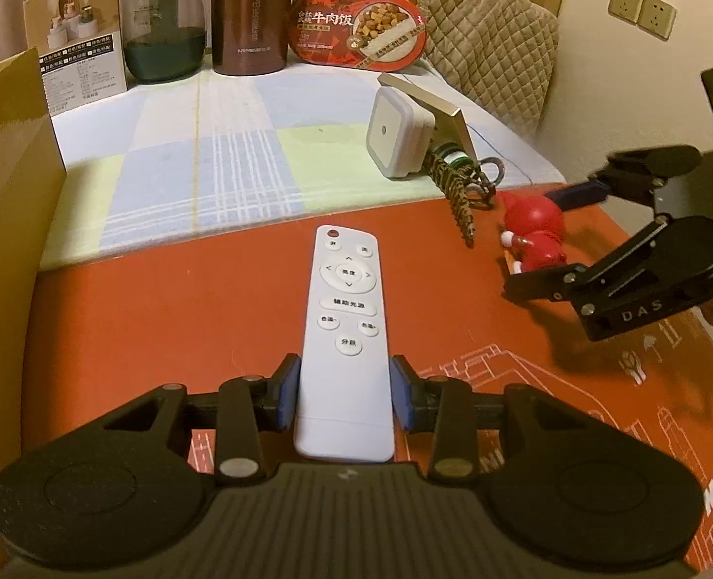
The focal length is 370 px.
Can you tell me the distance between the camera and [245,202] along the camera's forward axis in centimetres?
24.6

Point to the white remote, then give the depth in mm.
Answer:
(346, 335), 164 mm

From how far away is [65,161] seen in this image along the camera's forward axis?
26.0 centimetres

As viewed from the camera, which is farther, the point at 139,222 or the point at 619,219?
the point at 619,219

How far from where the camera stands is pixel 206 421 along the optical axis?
3.63 inches

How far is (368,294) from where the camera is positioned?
0.192 meters

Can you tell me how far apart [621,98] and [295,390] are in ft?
2.942

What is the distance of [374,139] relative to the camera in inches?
11.55

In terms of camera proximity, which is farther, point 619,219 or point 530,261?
point 619,219

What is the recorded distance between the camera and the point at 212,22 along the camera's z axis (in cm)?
37.3

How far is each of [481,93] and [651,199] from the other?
0.598 meters

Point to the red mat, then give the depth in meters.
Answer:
(160, 316), 0.179 meters

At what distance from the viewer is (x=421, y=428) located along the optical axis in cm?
10.1

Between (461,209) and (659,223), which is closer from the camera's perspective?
(659,223)

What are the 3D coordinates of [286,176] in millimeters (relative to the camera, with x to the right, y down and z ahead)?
(-54, -87, 272)

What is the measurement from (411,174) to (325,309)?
17.0 centimetres

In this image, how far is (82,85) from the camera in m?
0.323

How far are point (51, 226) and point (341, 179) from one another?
0.778 feet

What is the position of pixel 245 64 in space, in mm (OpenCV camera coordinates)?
(-147, -299, 408)
